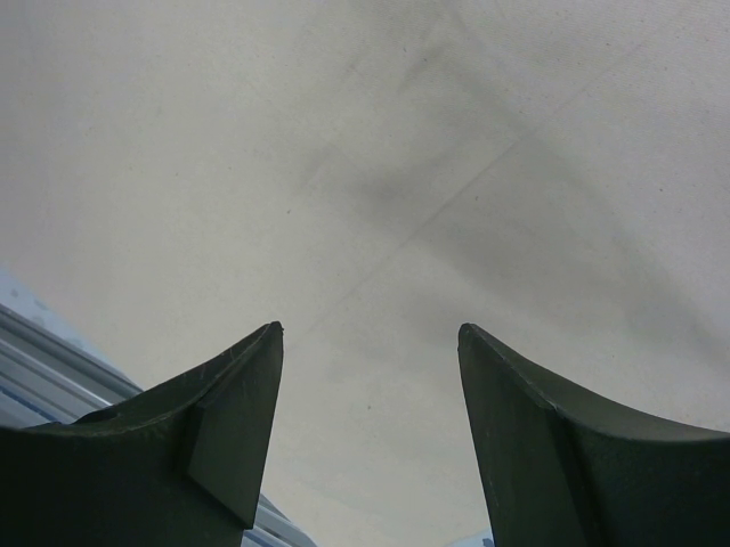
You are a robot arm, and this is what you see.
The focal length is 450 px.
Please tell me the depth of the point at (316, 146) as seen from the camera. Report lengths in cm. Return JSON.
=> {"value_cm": 19.7}
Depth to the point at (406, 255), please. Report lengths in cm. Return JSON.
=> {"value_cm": 20.6}
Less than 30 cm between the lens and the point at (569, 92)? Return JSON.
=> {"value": true}
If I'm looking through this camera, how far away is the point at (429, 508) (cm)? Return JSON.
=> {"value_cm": 27.6}
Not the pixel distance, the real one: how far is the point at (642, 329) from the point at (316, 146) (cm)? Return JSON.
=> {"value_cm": 15.9}
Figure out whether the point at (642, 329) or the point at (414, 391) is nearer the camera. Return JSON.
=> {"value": "point at (642, 329)"}
